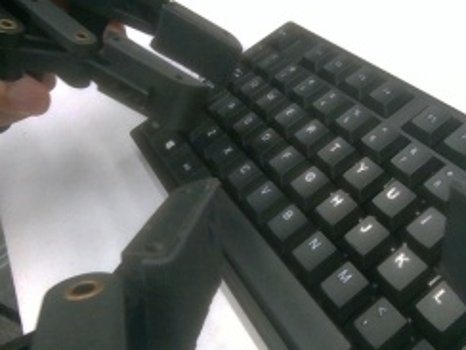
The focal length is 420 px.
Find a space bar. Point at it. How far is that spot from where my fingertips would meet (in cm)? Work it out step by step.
Where the fingertips would meet: at (328, 204), depth ≈ 11.2 cm
Space bar: at (317, 343), depth ≈ 14.2 cm
Ahead = object depth − fingertip depth = 14.2 − 11.2 = 3.0 cm
Right of the fingertips ≈ -0.1 cm
Down from the fingertips ≈ 5.0 cm
Total distance = √(ahead² + right² + down²) = √(3.0² + (-0.1)² + 5.0²) = 5.8 cm
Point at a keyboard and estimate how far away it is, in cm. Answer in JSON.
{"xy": [337, 152], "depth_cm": 19.0}
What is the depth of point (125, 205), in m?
0.237
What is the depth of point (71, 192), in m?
0.256
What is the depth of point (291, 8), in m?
0.325
